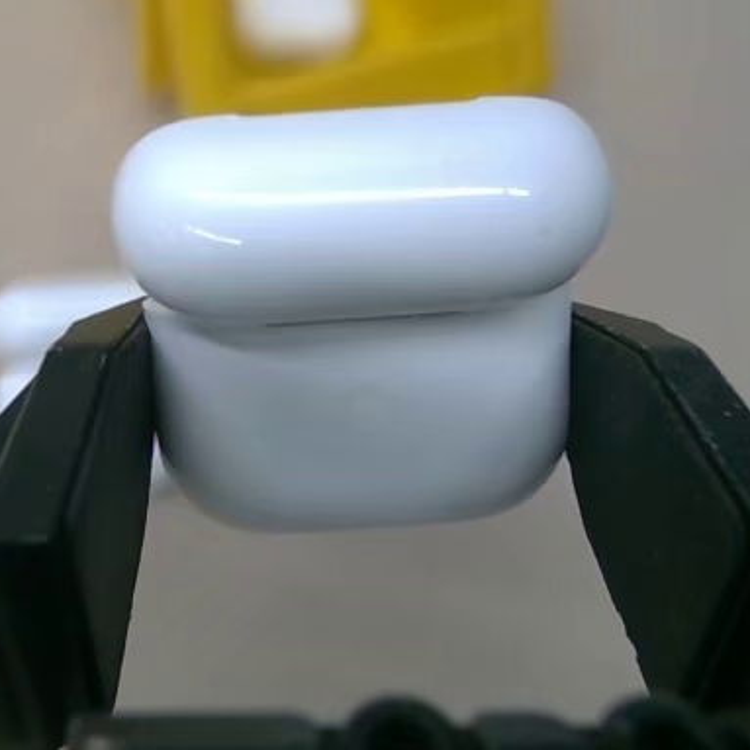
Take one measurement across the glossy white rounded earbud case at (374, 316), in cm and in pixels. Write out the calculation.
Real size ≈ 4.7 cm
Edges: (151, 331), (569, 303)
Size in pixels = √((569 - 151)² + (331 - 303)²) = 419 px
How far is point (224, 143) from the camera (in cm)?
7.8
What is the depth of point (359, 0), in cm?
26.2
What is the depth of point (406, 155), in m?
0.076
